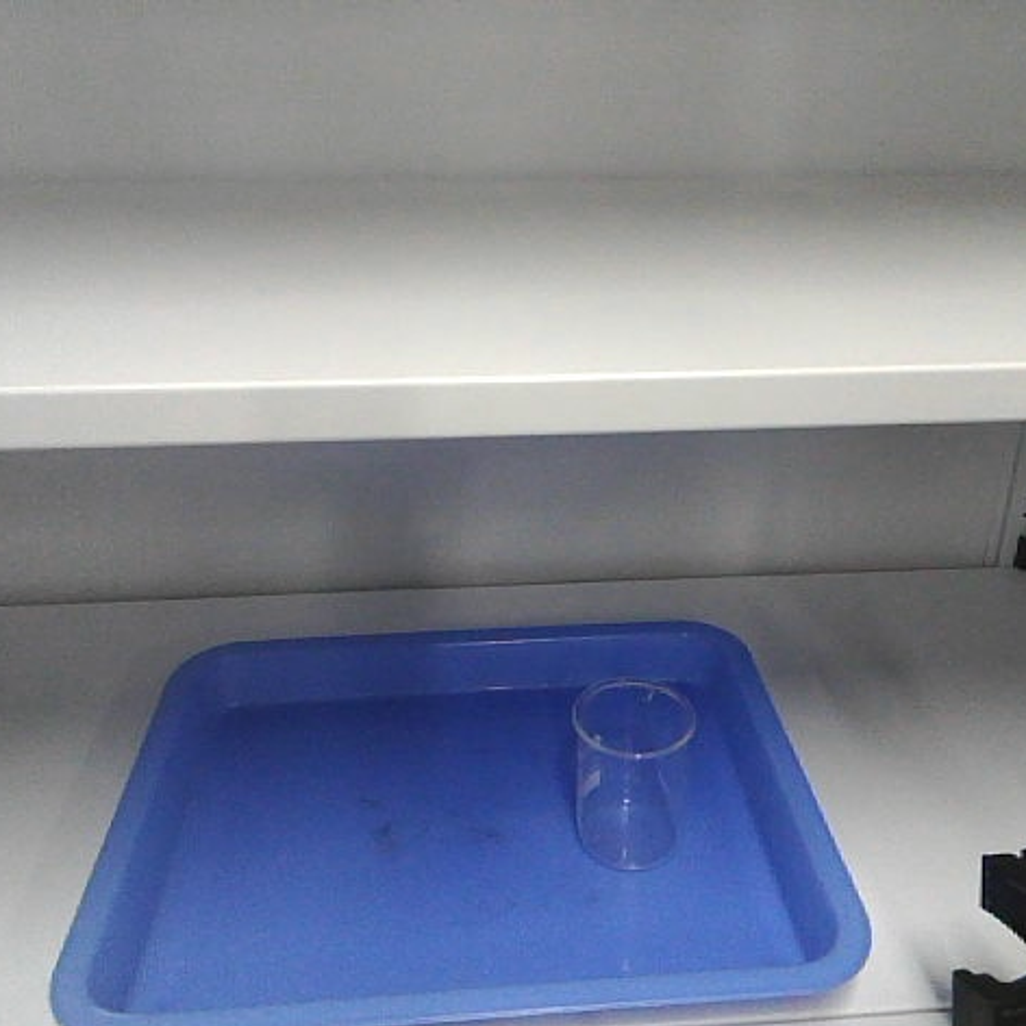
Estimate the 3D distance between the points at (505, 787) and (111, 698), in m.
0.254
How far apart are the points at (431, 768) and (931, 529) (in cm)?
41.3
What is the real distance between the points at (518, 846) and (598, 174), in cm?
39.5
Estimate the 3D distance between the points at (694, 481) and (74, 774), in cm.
42.5
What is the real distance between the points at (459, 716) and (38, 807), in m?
0.225
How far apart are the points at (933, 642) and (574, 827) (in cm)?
29.6
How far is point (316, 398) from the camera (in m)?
0.316
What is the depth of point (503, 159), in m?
0.646
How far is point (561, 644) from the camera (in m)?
0.639
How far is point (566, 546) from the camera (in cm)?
76.5
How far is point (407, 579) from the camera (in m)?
0.761
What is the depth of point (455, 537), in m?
0.755
